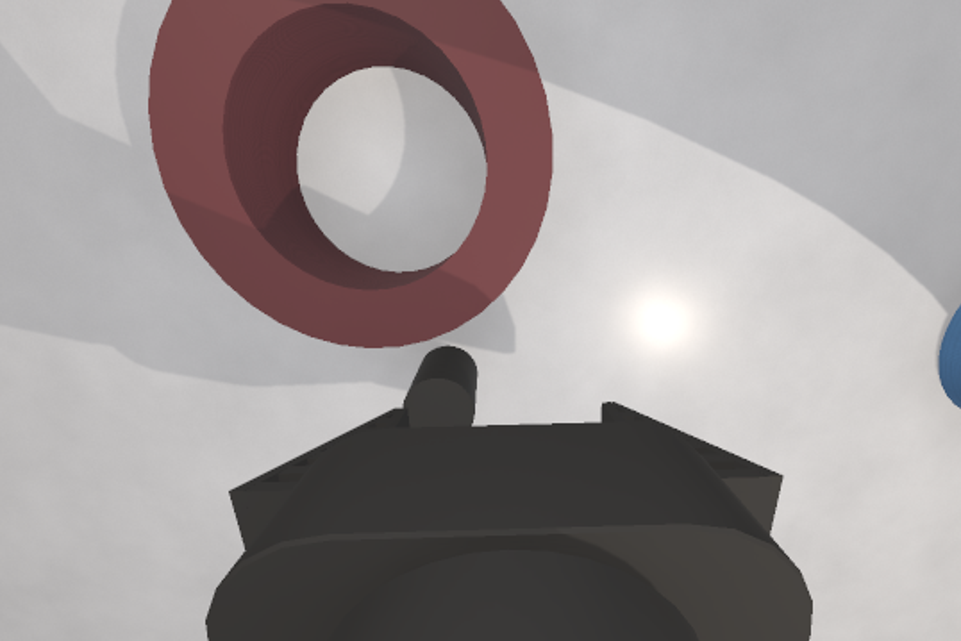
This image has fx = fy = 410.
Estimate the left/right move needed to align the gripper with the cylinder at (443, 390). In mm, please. 23 millimeters to the left or so.
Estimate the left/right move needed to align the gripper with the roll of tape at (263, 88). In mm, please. 74 millimeters to the left or so.
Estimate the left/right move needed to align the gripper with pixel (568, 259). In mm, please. 29 millimeters to the right or so.
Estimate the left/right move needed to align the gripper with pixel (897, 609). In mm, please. 247 millimeters to the right or so.
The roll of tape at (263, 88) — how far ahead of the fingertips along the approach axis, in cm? 1.8 centimeters along the approach axis.
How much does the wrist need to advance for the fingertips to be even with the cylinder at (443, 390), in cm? 1.2 centimeters along the approach axis.
